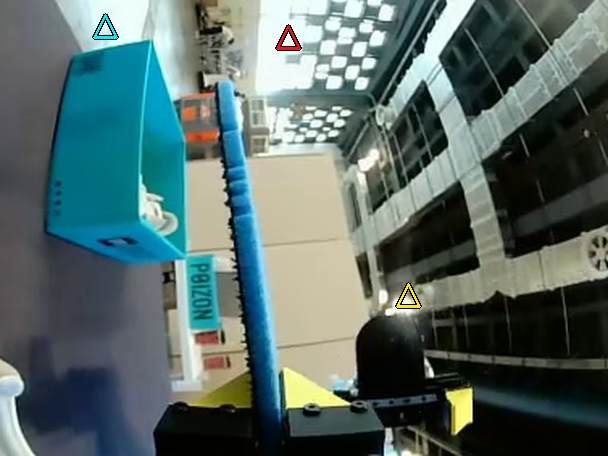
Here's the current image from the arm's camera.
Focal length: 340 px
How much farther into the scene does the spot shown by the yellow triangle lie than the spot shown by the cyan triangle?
~18.6 feet
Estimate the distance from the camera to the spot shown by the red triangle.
~22.9 feet
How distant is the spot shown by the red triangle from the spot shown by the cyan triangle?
~18.6 feet
